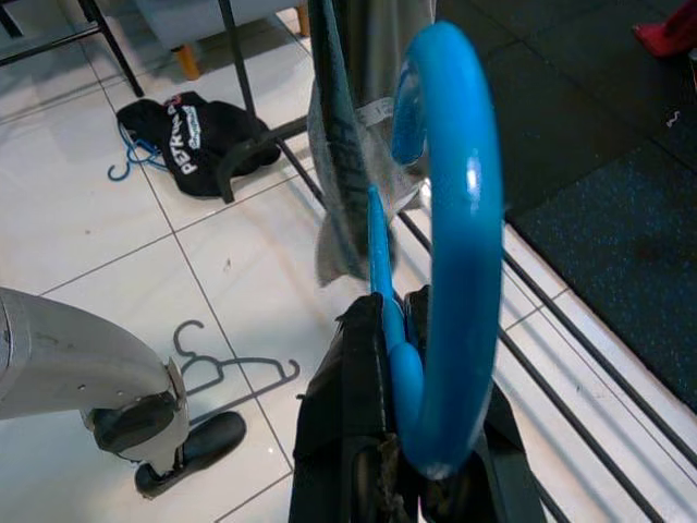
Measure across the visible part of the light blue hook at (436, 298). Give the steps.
Physical size ≈ 6.3 cm
Opposite edges: (436, 24), (436, 478)
Size in pixels = 478 - 24 = 454 px
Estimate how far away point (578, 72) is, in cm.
113.1
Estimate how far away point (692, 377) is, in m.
0.752
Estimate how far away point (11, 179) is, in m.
1.028
